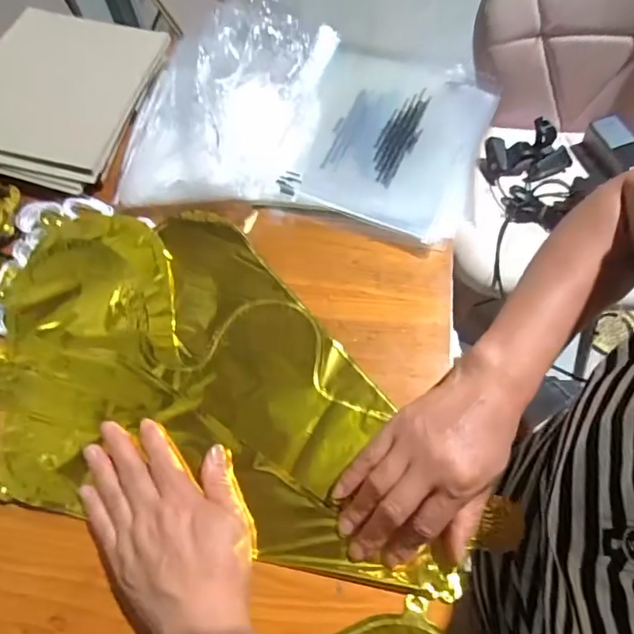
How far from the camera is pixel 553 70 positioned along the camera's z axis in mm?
883

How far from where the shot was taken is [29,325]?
410 mm

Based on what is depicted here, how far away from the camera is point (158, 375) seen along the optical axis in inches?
15.50

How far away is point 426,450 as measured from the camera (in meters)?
0.306

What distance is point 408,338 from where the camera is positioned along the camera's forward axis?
1.333ft

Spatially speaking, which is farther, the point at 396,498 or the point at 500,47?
the point at 500,47

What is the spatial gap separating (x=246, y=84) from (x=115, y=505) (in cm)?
42.9

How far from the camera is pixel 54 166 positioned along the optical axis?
471 mm

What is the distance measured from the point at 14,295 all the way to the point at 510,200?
0.765 metres

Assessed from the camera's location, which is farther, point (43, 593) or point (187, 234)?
point (187, 234)

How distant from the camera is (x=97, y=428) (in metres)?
0.375

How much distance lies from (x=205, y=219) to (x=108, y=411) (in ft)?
0.618

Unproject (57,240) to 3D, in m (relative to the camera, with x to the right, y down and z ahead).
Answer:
(-0.229, -0.066, 0.435)

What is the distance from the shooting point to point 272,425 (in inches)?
14.50

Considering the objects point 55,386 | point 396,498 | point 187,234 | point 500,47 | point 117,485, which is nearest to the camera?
point 396,498

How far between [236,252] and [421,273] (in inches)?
6.71

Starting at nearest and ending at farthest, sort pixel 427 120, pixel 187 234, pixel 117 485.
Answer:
pixel 117 485
pixel 187 234
pixel 427 120

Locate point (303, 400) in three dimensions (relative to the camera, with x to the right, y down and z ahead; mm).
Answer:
(-10, 68, 379)

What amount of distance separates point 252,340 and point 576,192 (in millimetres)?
678

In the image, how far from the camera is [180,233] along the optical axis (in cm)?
44.2

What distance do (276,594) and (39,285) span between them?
1.060 ft

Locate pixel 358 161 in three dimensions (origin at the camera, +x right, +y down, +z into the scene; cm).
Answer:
(4.2, -15.1, 48.3)
